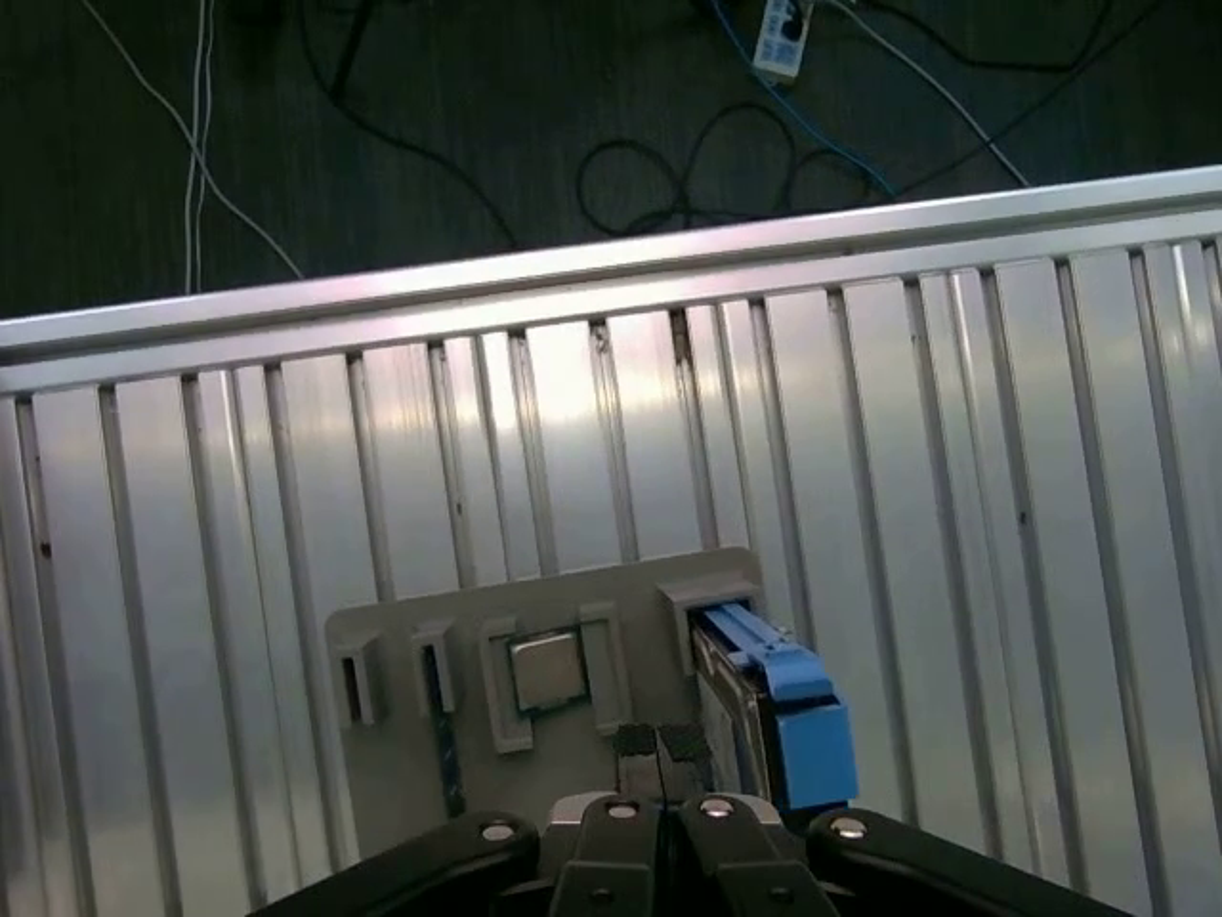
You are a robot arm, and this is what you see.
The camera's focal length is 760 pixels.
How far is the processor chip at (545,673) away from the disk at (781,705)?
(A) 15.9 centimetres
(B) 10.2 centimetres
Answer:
A
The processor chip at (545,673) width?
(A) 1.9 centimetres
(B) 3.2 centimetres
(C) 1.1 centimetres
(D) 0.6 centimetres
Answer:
B
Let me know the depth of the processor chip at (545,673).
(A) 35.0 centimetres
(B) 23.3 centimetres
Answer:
A
